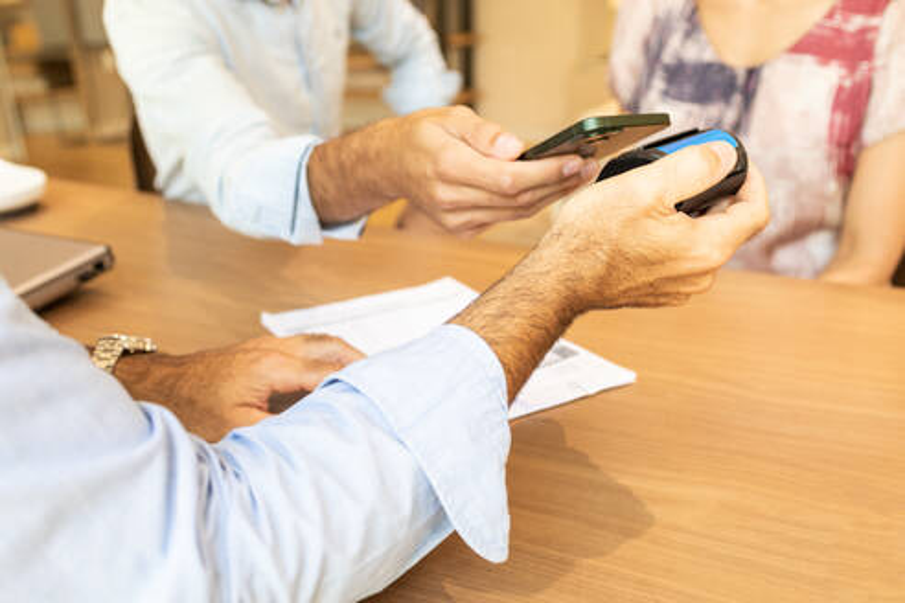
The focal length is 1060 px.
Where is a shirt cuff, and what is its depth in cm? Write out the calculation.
Position in the image: (449, 425)
Opposite edges: (412, 342), (504, 559)
Apparent size = sqrt((504 - 412)^2 + (559 - 342)^2) = 236 px
Physical size: about 13.1 cm
Depth = focal length * physical size / apparent size = 1060 * 13.1 / 236 = 58.8 cm
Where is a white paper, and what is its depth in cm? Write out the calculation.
Position in the image: (435, 311)
Opposite edges: (262, 315), (633, 381)
Apparent size = sqrt((633 - 262)^2 + (381 - 315)^2) = 377 px
Physical size: about 31.5 cm
Depth = focal length * physical size / apparent size = 1060 * 31.5 / 377 = 88.6 cm
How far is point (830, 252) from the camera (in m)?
1.207
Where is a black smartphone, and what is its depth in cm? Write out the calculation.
Position in the image: (598, 136)
Opposite edges: (519, 157), (668, 120)
Apparent size = sqrt((668 - 519)^2 + (157 - 120)^2) = 154 px
Physical size: about 10.7 cm
Depth = focal length * physical size / apparent size = 1060 * 10.7 / 154 = 73.6 cm
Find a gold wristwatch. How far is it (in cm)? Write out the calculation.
Position in the image: (118, 350)
Opposite edges: (92, 357), (151, 341)
Apparent size = sqrt((151 - 92)^2 + (357 - 341)^2) = 61 px
Physical size: about 4.6 cm
Depth = focal length * physical size / apparent size = 1060 * 4.6 / 61 = 79.9 cm
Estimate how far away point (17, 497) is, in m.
0.491
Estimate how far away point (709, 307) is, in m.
0.921
